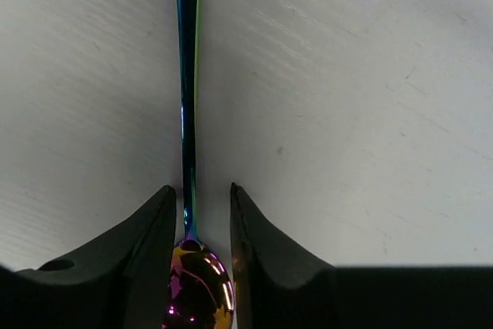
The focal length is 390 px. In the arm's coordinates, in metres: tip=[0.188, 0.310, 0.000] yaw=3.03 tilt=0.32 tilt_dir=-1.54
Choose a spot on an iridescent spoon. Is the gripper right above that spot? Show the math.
Iridescent spoon: at (200, 308)
Where the gripper would land: (202, 194)
Error right in the picture ~ 0.001 m
Error up in the picture ~ -0.041 m
Picture right, in the arm's axes = (cos(yaw), sin(yaw)) = (cos(3.03), sin(3.03)) = (-0.994, 0.111)
Picture up, in the arm's axes = (-sin(yaw), cos(yaw)) = (-0.111, -0.994)
Move = error right * picture right + error up * picture up = 0.001 * (-0.994, 0.111) + (-0.041) * (-0.111, -0.994) = (0.004, 0.041) m
Target = tip + move = (0.188, 0.310) + (0.004, 0.041) = (0.192, 0.351) m
Length of the move = sqrt(0.004**2 + 0.041**2) = 0.041 m
Lined up (within 0.02 m)? 0.041 >= 0.02, so no
